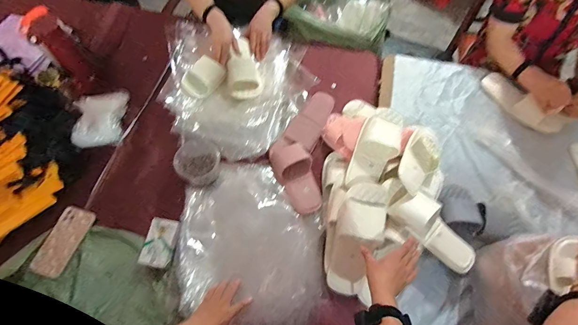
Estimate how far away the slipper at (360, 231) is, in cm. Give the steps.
Edge pixels: (365, 181), (350, 295)
Actual span across the line of sight ≈ 27.6 cm
Span in pixels = √((365 - 350)² + (295 - 181)²) = 115 px
Focal length ≈ 310 px
Depth = focal length · actual span / span in pixels = 310 · 27.6 / 115 = 74.4 cm
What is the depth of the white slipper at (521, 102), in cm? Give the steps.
Edge pixels: (481, 79), (560, 129)
Actual span across the line of sight ≈ 30.2 cm
Span in pixels = √((560 - 481)² + (129 - 79)²) = 93 px
Depth = focal length · actual span / span in pixels = 310 · 30.2 / 93 = 100.7 cm
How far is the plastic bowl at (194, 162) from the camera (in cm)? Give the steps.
Edge pixels: (196, 138), (196, 186)
Actual span across the line of sight ≈ 12.7 cm
Span in pixels = 186 - 138 = 48 px
Depth = focal length · actual span / span in pixels = 310 · 12.7 / 48 = 82.0 cm
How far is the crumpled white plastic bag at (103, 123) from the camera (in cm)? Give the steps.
Edge pixels: (73, 103), (127, 103)
Actual span across the line of sight ≈ 15.7 cm
Span in pixels = 127 - 73 = 54 px
Depth = focal length · actual span / span in pixels = 310 · 15.7 / 54 = 90.1 cm
